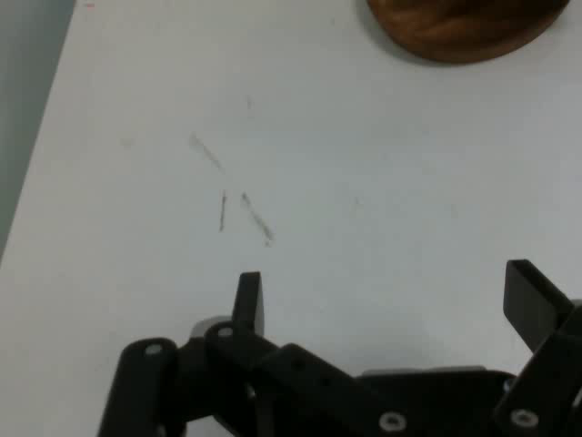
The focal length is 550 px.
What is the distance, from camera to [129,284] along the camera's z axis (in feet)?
1.202

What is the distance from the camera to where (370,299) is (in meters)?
0.322

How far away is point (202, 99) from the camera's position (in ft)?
1.338

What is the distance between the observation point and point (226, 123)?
39.4 centimetres

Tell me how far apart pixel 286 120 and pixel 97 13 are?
0.204 m

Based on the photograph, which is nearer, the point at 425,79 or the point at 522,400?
the point at 522,400

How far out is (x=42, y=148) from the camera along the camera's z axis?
1.409ft

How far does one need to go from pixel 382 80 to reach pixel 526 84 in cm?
9.0

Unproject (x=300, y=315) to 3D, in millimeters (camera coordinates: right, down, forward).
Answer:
(5, 59, 329)

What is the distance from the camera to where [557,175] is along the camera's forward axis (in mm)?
320

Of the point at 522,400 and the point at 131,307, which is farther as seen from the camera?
the point at 131,307

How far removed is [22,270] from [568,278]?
1.158 feet

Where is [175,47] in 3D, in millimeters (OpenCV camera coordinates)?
(-91, -133, 433)

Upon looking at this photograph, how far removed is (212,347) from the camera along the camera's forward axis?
129mm

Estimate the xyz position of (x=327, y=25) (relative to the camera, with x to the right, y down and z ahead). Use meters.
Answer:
(0.027, -0.141, 0.405)

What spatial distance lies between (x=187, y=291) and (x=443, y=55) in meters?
0.226

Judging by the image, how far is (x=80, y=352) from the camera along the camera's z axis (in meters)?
0.359

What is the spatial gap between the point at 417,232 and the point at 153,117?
21.5 centimetres

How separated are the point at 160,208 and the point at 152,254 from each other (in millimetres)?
33

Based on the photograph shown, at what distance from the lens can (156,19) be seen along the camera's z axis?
0.450 m

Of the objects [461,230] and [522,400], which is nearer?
[522,400]
